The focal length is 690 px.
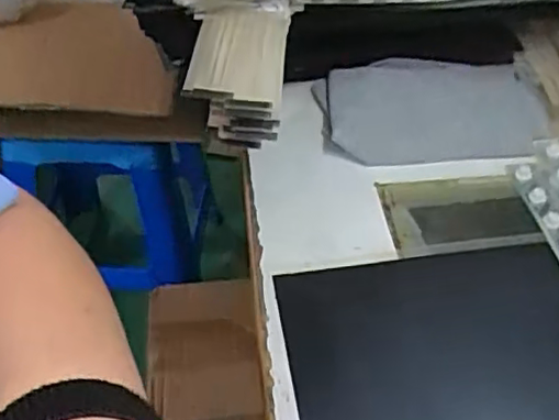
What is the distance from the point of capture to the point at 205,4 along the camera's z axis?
1.508ft

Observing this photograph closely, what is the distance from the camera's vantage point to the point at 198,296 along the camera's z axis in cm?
122.9

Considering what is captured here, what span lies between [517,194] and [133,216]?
1.25 meters

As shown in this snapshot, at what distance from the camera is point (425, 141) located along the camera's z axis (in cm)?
48.2

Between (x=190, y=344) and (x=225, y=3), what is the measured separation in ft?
2.65

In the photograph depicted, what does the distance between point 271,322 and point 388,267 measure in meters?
0.08

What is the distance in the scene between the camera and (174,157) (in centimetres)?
152.8

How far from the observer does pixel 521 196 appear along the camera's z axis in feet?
1.48

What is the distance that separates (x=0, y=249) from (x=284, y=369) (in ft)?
0.48

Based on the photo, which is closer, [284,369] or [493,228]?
[284,369]

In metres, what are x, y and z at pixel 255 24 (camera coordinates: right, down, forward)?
(-0.016, -0.122, 0.459)

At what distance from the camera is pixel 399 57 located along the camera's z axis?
0.54 m

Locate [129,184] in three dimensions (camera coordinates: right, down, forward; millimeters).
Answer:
(-336, -58, 1550)

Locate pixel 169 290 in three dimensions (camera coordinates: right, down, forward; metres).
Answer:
(-0.195, 0.144, 1.235)

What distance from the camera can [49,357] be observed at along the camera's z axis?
0.29 m

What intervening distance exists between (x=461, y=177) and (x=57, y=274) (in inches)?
10.90

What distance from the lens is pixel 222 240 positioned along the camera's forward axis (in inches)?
65.60

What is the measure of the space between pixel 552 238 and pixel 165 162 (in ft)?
4.01

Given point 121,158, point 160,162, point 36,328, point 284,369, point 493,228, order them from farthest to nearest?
point 160,162 > point 121,158 > point 493,228 > point 284,369 > point 36,328

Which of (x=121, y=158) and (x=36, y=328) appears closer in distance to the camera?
(x=36, y=328)

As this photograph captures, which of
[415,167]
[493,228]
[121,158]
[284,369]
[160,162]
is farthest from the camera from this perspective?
[160,162]

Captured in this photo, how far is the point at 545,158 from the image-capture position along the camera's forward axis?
0.48 meters

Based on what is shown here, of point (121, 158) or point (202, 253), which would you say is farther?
point (202, 253)
